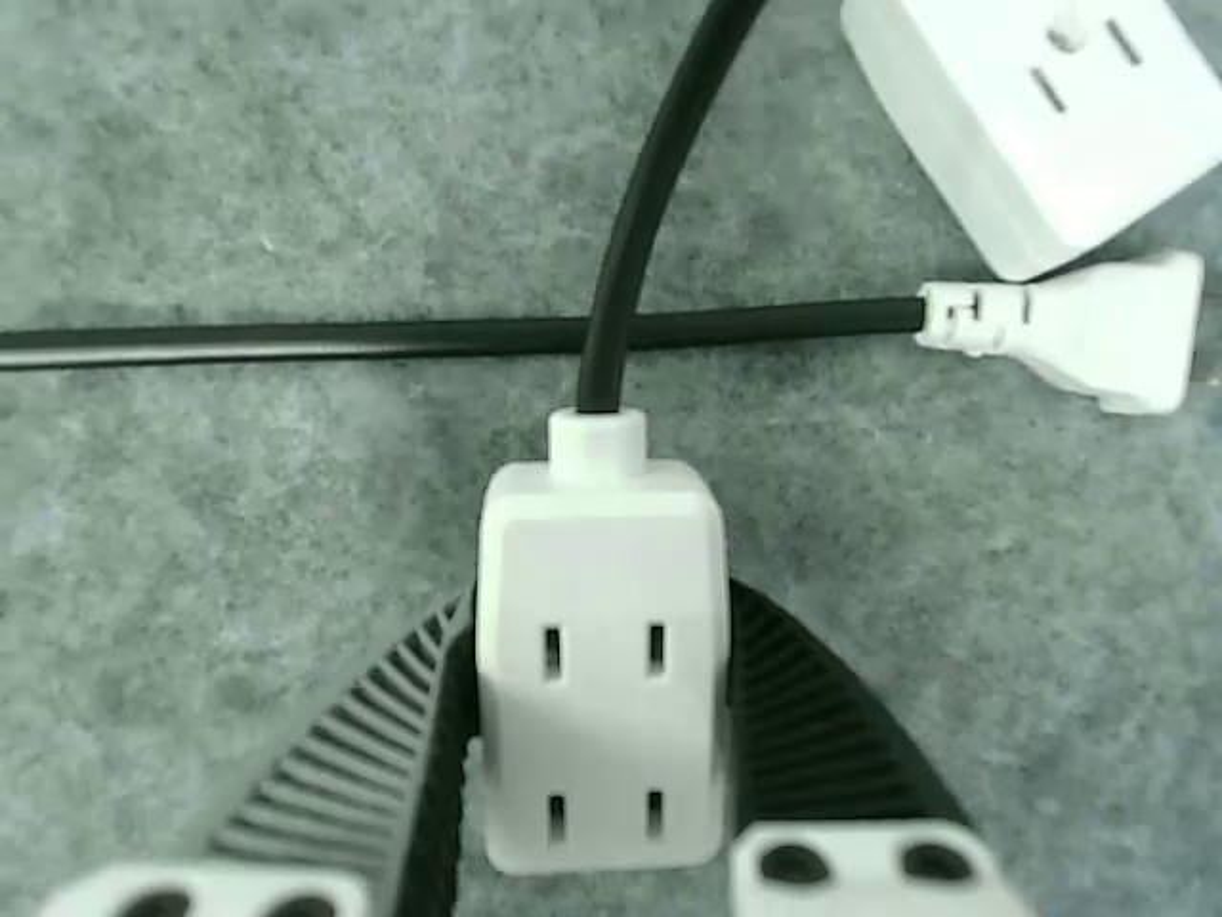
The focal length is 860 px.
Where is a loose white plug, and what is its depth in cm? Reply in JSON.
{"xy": [1077, 337], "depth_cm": 12.5}
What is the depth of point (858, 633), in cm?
13.7
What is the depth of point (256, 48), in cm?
12.0
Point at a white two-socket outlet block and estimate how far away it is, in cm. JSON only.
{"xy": [602, 707], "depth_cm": 10.3}
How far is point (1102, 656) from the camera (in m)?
0.142
